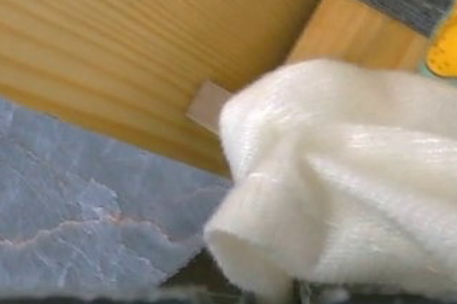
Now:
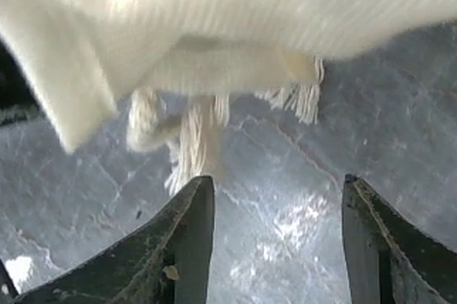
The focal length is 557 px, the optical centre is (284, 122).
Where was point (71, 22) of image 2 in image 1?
moved
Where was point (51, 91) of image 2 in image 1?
moved
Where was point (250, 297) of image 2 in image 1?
out of view
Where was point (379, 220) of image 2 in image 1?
on the gripper
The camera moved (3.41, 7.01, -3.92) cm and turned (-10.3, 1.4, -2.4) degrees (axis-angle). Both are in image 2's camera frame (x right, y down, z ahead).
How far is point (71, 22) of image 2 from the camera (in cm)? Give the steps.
Same point in image 1: it moved, so can't triangulate
Estimated depth ≈ 7.8 cm
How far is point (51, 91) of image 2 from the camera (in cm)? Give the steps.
Same point in image 1: it moved, so can't triangulate
Estimated depth ≈ 8.6 cm
